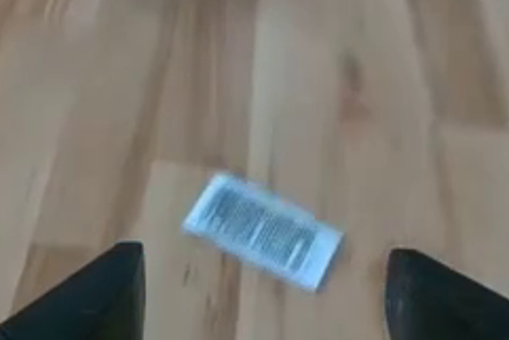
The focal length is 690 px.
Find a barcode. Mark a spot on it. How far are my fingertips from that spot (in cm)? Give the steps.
Where the fingertips would meet: at (281, 286), depth ≈ 11.0 cm
Barcode: at (262, 229), depth ≈ 29.5 cm
Ahead = object depth - fingertip depth = 29.5 - 11.0 = 18.5 cm
Right of the fingertips ≈ 0.9 cm
Down from the fingertips ≈ 0.8 cm
Straight-line distance = √(ahead² + right² + down²) = √(18.5² + 0.9² + 0.8²) = 18.5 cm
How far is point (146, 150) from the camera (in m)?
0.319
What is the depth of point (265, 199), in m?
0.305
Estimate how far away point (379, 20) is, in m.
0.390
